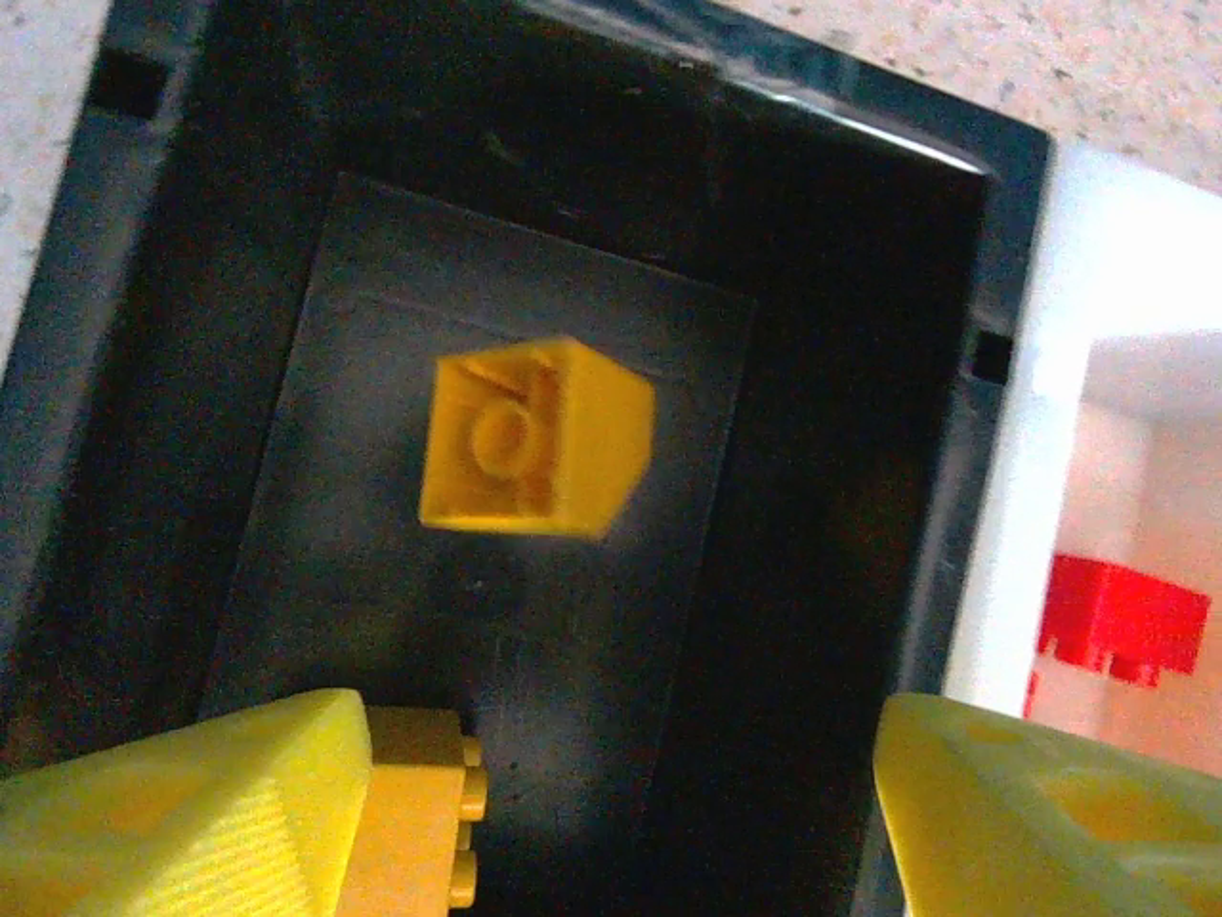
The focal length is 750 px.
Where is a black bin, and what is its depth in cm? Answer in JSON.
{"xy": [325, 195], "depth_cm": 14.9}
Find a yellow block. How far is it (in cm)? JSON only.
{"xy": [541, 425], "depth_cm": 12.0}
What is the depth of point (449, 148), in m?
0.134
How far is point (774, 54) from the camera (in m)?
0.096
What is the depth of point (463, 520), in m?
0.125
